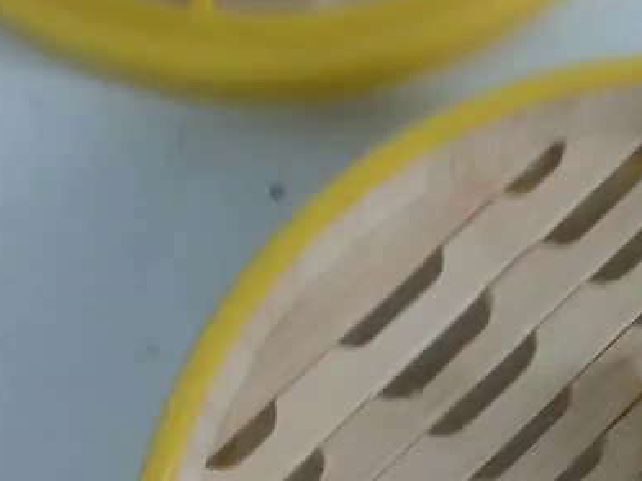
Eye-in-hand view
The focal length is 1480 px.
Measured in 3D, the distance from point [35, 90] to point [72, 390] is 8 centimeters.
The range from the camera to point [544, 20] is 40 centimeters.
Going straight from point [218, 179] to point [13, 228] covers 5 centimeters.
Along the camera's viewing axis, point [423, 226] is 35 centimeters out.
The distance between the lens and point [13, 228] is 39 centimeters.
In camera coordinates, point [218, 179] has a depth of 39 centimeters.
